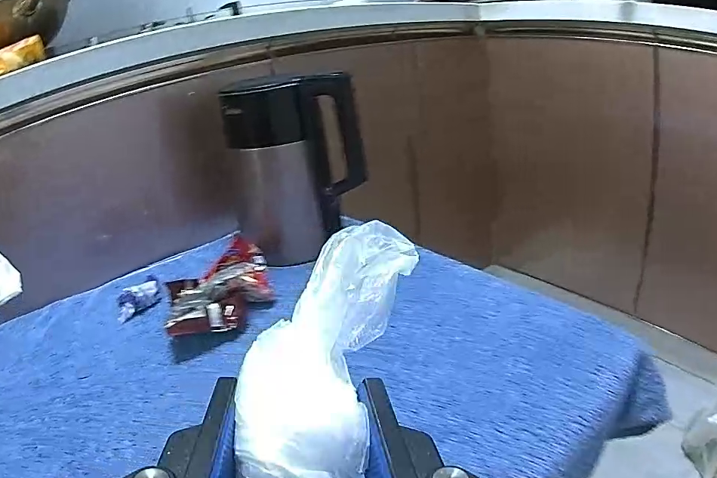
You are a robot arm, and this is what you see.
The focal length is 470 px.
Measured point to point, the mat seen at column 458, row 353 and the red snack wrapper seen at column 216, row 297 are 258 millimetres apart.
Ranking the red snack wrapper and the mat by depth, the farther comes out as the red snack wrapper.
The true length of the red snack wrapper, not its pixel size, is 83 millimetres.
